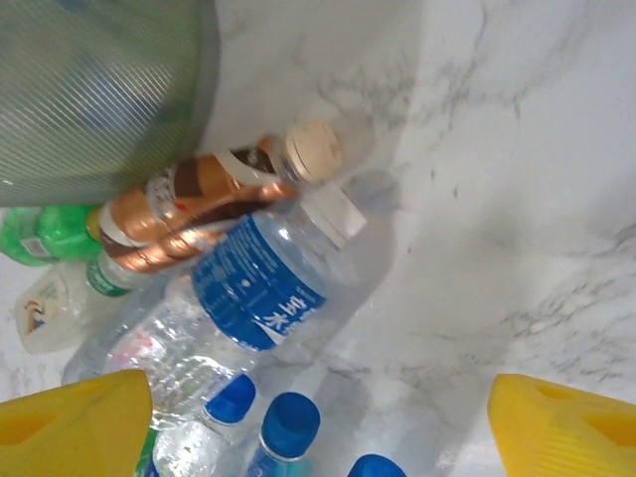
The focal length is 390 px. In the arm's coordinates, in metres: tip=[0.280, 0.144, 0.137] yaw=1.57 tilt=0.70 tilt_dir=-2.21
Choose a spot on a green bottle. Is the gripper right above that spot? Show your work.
Green bottle: at (38, 236)
Going straight down, the gripper lands at: (459, 307)
Error right in the picture ~ -0.316 m
Error up in the picture ~ 0.033 m
Picture right, in the arm's axes = (cos(yaw), sin(yaw)) = (cos(1.57), sin(1.57)) = (0.001, 1.000)
Picture up, in the arm's axes = (-sin(yaw), cos(yaw)) = (-1.000, 0.001)
Move = error right * picture right + error up * picture up = -0.316 * (0.001, 1.000) + 0.033 * (-1.000, 0.001) = (-0.033, -0.316) m
New position = tip + move = (0.280, 0.144) + (-0.033, -0.316) = (0.247, -0.172) m
Distance to move = sqrt((-0.033)**2 + (-0.316)**2) = 0.318 m
Lined up (within 0.02 m)? 0.318 >= 0.02, so no
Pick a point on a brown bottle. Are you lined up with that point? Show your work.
Brown bottle: at (151, 231)
Going straight down, the gripper lands at: (459, 307)
Error right in the picture ~ -0.164 m
Error up in the picture ~ 0.038 m
Picture right, in the arm's axes = (cos(yaw), sin(yaw)) = (cos(1.57), sin(1.57)) = (0.001, 1.000)
Picture up, in the arm's axes = (-sin(yaw), cos(yaw)) = (-1.000, 0.001)
Move = error right * picture right + error up * picture up = -0.164 * (0.001, 1.000) + 0.038 * (-1.000, 0.001) = (-0.038, -0.164) m
New position = tip + move = (0.280, 0.144) + (-0.038, -0.164) = (0.242, -0.020) m
Distance to move = sqrt((-0.038)**2 + (-0.164)**2) = 0.168 m
Lined up (within 0.02 m)? 0.168 >= 0.02, so no
